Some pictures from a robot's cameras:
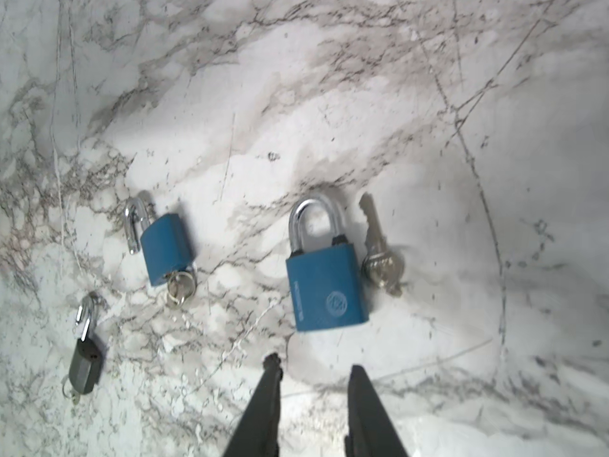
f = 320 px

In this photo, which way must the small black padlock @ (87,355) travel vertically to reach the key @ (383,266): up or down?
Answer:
up
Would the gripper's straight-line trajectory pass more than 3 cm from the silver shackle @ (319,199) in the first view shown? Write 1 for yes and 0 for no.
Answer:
0
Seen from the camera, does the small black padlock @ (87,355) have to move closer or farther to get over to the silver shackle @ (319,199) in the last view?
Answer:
closer
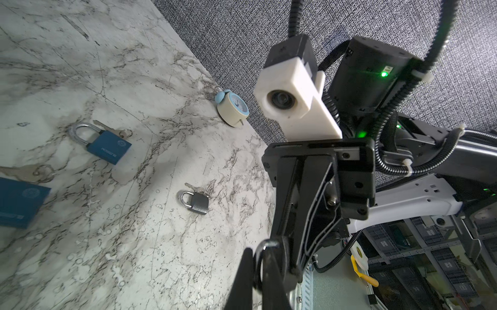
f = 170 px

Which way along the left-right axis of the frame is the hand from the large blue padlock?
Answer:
right
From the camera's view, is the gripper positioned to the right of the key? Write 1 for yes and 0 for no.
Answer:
1
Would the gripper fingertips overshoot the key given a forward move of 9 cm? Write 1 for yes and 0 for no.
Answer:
0
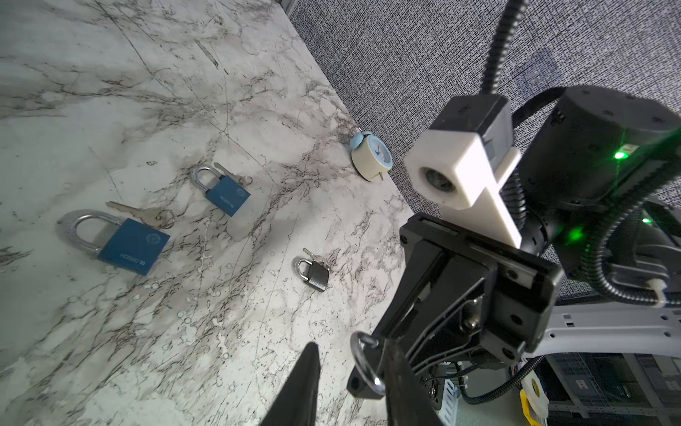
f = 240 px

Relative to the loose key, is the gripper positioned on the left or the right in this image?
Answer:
right
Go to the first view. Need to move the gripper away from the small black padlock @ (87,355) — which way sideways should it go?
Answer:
right
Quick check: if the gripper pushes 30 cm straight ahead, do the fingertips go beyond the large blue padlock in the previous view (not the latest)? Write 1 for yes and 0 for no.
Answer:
1
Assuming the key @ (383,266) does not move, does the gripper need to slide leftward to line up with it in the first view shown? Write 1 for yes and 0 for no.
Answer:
0
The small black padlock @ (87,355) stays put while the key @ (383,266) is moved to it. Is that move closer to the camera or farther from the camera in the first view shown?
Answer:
farther
